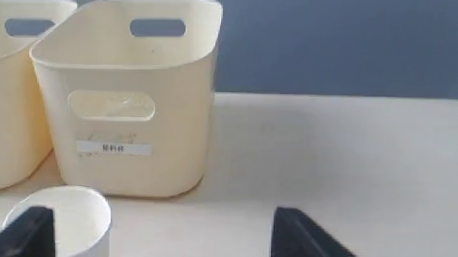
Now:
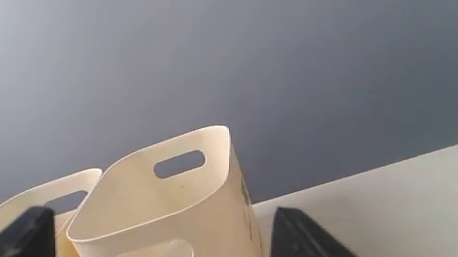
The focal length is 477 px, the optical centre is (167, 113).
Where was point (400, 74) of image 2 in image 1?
[396, 16]
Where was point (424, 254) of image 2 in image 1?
[360, 182]
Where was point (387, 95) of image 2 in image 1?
[375, 32]
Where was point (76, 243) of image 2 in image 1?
[36, 64]
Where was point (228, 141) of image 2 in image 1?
[218, 19]
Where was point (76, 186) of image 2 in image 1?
[43, 13]
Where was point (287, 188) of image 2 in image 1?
[244, 89]
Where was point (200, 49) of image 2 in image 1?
out of view
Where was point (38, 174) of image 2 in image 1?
out of view
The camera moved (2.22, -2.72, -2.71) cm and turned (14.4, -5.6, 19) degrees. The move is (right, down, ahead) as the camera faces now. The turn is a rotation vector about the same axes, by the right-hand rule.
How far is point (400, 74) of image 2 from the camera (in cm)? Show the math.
Match in image 1: (396, 16)
Lens distortion: small
Without the rotation = (396, 16) rotated by (-14.4, 5.6, -19) degrees = (420, 56)
Disparity in x = 420 - 400 = 20 px
Pixels from centre = 420 - 167 = 253 px
Depth = (focal length * move right - pixels from centre * move ahead) / disparity = (477 * 2.22 - 253 * (-2.71)) / 20 = (1058.94 - (-685.63)) / 20 = 1744.57 / 20 = 87.2 cm
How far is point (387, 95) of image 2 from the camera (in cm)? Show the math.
Match in image 1: (375, 32)
Lens distortion: small
Without the rotation = (375, 32) rotated by (-14.4, 5.6, -19) degrees = (406, 78)
Disparity in x = 406 - 387 = 19 px
Pixels from centre = 406 - 167 = 239 px
Depth = (focal length * move right - pixels from centre * move ahead) / disparity = (477 * 2.22 - 239 * (-2.71)) / 19 = (1058.94 - (-647.69)) / 19 = 1706.63 / 19 = 89.8 cm
